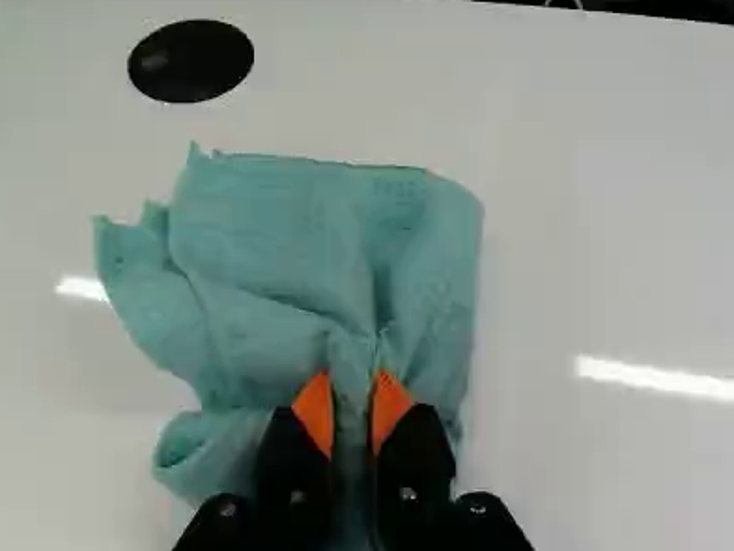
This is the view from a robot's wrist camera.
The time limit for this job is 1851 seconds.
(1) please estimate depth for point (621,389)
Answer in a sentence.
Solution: I'd estimate 8.5 inches.
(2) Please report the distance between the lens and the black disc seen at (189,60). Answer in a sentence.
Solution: It's about 12.9 inches away.
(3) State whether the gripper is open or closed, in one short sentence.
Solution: The gripper is nearly closed, with a small gap between its tips.
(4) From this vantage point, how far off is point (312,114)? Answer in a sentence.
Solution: It's about 12.0 inches away.
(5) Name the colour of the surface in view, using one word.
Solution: White
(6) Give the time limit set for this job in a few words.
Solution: 1851 seconds
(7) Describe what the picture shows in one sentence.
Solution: A black gripper with orange tips is at a crumpled teal cloth on a shiny white surface, with a black oval object nearby.
